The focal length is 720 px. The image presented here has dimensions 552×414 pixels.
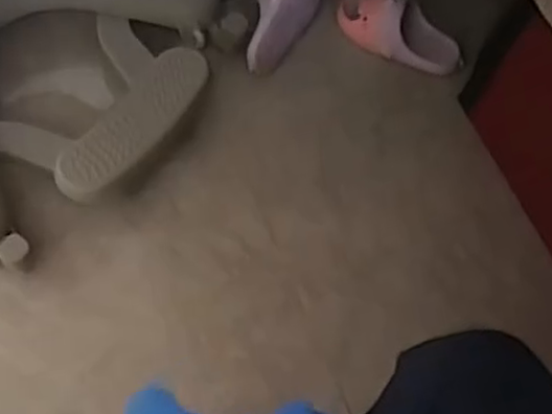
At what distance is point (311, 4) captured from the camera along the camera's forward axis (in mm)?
1240

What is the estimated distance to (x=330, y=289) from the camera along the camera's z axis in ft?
3.581

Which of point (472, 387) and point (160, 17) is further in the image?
point (160, 17)

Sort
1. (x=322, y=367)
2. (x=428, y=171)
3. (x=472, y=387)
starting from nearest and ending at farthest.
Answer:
(x=472, y=387) < (x=322, y=367) < (x=428, y=171)

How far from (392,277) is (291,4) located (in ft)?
1.571

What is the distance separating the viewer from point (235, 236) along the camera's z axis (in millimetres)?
1087

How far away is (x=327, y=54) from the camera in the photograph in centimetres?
125.4

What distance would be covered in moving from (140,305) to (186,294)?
6.8cm

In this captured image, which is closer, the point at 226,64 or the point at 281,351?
the point at 281,351

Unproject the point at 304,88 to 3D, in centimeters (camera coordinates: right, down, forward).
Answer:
(4.9, -20.3, 123.2)

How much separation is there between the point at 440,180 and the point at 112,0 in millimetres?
621

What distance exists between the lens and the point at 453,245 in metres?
1.141

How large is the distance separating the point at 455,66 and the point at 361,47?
0.163 meters

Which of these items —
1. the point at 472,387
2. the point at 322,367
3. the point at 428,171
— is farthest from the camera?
the point at 428,171

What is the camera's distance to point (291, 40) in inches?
48.56

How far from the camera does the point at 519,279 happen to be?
1107 mm

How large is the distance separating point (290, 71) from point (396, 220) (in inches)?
12.38

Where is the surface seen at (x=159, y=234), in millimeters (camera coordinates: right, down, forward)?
(-172, 41, 1049)

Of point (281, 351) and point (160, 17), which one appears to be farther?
point (160, 17)

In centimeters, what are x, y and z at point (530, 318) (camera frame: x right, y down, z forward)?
(36.9, 16.2, 108.1)

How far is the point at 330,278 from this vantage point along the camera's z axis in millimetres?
1100

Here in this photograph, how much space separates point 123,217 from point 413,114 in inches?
20.25

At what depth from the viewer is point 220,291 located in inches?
41.33
